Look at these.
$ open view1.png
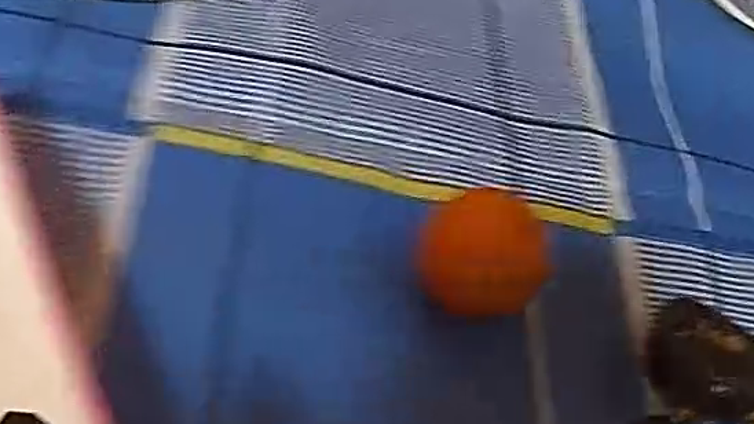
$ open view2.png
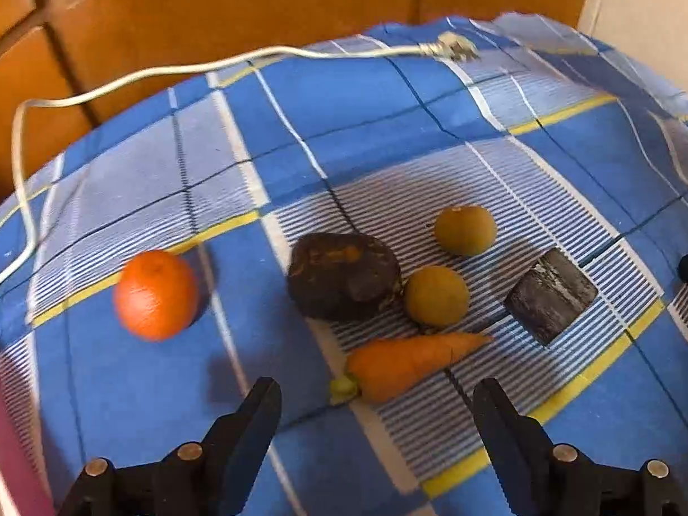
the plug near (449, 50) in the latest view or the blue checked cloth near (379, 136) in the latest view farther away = the plug
